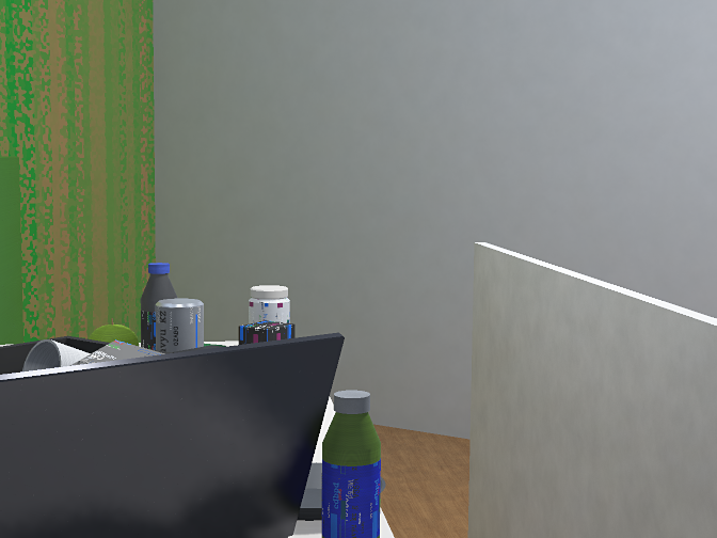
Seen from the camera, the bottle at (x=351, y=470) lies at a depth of 0.86 m.
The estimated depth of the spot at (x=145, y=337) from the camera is 1.55 m.
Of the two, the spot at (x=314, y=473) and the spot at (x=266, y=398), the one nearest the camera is the spot at (x=266, y=398).
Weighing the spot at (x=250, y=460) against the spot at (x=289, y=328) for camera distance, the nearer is the spot at (x=250, y=460).
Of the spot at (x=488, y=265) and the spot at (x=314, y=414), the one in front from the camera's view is the spot at (x=314, y=414).
